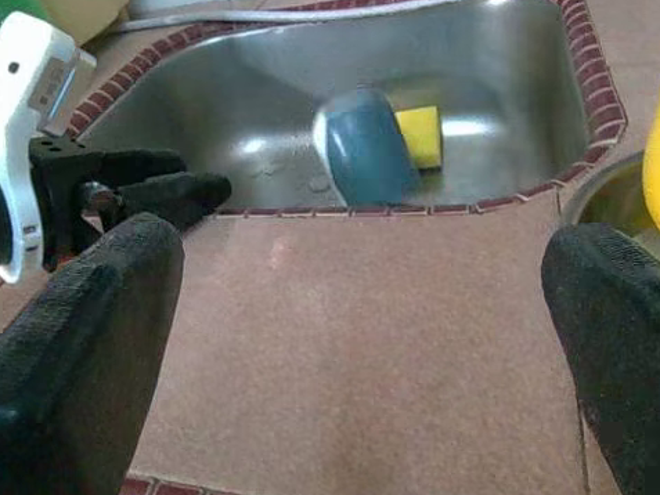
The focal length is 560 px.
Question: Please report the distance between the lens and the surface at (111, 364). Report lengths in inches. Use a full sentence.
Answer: The surface at (111, 364) has a depth from the camera of 2.8 in.

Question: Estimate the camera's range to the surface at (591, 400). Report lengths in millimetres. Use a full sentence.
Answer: The surface at (591, 400) lies at roughly 89 mm from the camera.

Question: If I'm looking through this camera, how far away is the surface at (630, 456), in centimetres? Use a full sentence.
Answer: The distance from the camera to the surface at (630, 456) is 7.9 cm.

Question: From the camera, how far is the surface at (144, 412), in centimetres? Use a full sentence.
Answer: Relative to the camera, the surface at (144, 412) sits at a depth of 8.4 cm.

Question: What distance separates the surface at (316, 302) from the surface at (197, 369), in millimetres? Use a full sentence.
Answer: Taking depth into account, the surface at (316, 302) and the surface at (197, 369) are 57 mm apart.

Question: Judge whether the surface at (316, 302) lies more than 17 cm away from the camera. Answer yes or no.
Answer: yes

